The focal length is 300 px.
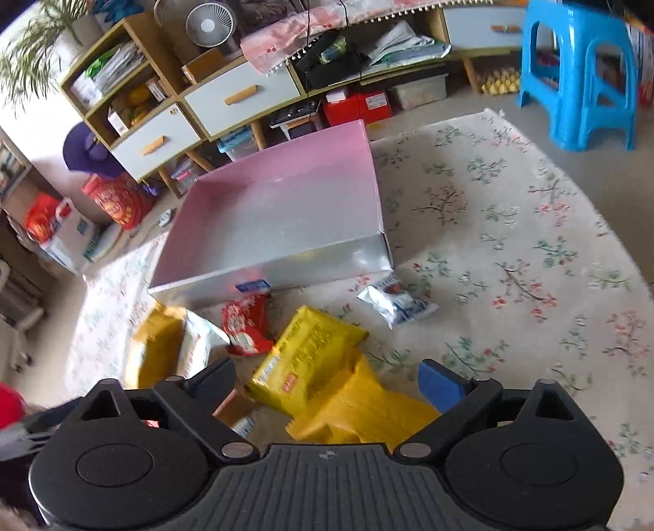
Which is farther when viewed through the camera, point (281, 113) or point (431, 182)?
point (281, 113)

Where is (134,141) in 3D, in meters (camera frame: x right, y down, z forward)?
(-0.726, -0.553, 0.868)

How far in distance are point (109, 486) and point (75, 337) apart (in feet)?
1.824

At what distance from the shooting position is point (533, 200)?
9.09 inches

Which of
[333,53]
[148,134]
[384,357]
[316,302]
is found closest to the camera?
[384,357]

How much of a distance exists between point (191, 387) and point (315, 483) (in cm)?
6.4

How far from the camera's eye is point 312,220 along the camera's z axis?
12.24 inches

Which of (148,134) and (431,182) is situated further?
(148,134)

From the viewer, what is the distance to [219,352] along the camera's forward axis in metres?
0.237

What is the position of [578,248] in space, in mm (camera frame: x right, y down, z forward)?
(211, -34, 190)

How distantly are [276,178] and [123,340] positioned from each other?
300mm

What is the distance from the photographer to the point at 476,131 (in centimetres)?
30.7

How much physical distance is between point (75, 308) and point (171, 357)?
1454 mm

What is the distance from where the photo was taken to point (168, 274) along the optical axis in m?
0.307

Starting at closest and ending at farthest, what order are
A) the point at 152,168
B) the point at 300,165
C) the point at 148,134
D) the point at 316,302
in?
the point at 316,302
the point at 300,165
the point at 148,134
the point at 152,168

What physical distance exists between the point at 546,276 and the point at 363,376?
0.162 m

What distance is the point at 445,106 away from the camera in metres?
0.892

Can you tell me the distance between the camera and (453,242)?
0.784ft

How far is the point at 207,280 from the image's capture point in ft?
0.845

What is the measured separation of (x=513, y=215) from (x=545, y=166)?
3.68 inches

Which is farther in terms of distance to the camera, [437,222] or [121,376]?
[121,376]

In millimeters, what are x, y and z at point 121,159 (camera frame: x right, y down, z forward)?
(-814, -510, 907)

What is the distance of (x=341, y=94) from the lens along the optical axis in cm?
88.2
